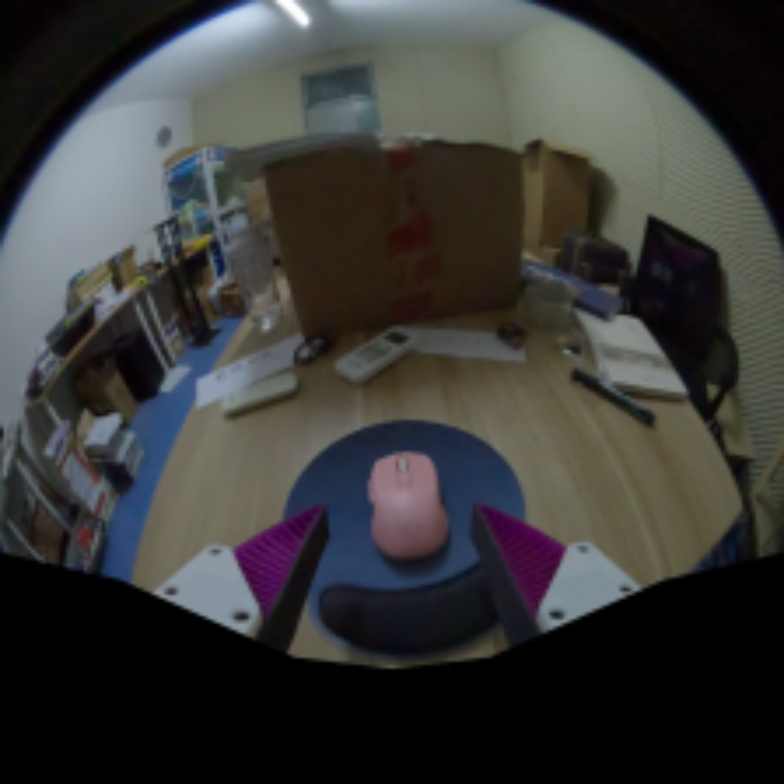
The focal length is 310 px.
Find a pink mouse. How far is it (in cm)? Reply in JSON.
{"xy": [411, 519], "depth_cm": 22.3}
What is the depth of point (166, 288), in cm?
217.2
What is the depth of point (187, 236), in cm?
237.1
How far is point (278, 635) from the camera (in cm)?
6.5
